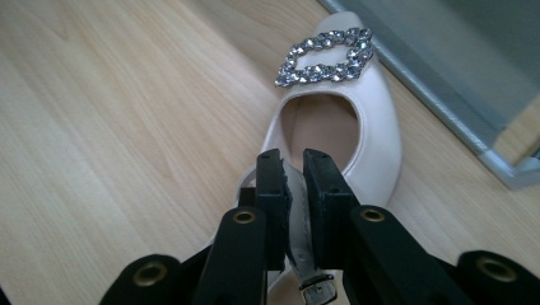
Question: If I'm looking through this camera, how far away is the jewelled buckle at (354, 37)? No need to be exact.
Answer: About 18 centimetres.

